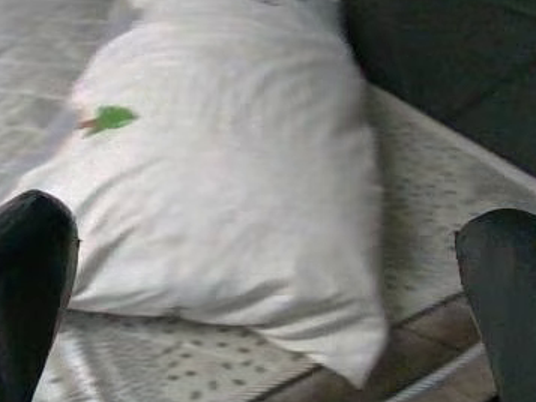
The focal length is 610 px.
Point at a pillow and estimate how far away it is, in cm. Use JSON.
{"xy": [213, 173], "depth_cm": 49.3}
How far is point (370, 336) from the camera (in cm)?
48.1
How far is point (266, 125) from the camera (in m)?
0.52
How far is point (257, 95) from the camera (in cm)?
54.5
